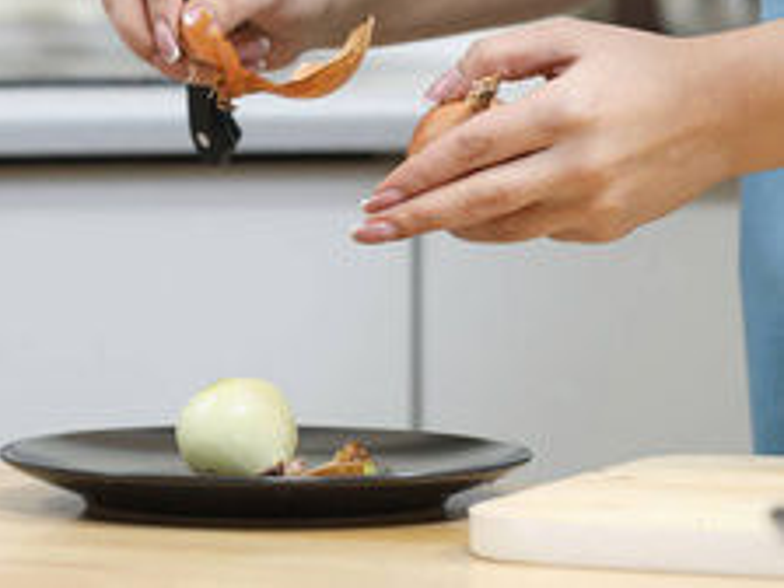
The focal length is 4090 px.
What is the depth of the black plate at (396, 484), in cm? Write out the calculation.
Endpoints: (0, 457), (531, 457)
Actual size ≈ 20.9 cm
Size in the image = 531 - 0 = 531 px
Depth = focal length × actual size / size in the image = 4090 × 20.9 / 531 = 161.0 cm
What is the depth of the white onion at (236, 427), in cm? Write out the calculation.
Endpoints: (175, 427), (297, 427)
Actual size ≈ 4.8 cm
Size in the image = 297 - 175 = 122 px
Depth = focal length × actual size / size in the image = 4090 × 4.8 / 122 = 160.9 cm
